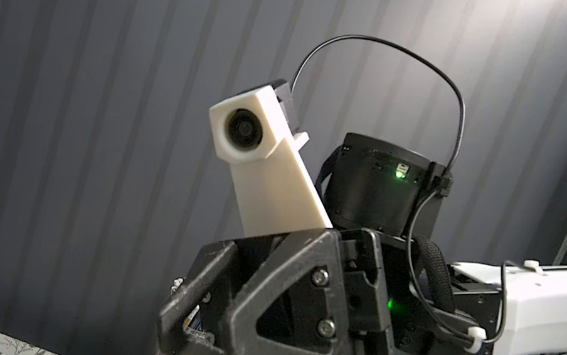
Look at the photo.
the spot at pixel (191,139) depth (cm) = 62.9
the spot at pixel (552,278) depth value (cm) = 36.3
straight-line distance the spot at pixel (384,330) to the spot at pixel (364,11) (cm) = 51.9
distance from the spot at pixel (540,193) to the spot at pixel (552,278) (cm) = 39.0
the spot at pixel (150,157) observed depth (cm) = 62.2
3D dist the spot at pixel (513,155) to the spot at pixel (150,157) (cm) = 53.6
the spot at pixel (364,11) depth beyond the spot at pixel (384,330) (cm) = 42.6
